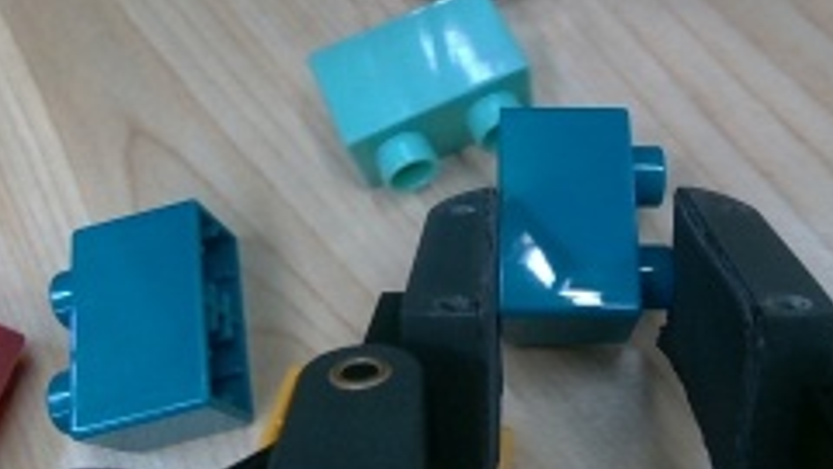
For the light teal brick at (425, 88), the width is 3.2 cm.
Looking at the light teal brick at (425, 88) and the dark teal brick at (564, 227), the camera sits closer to the dark teal brick.
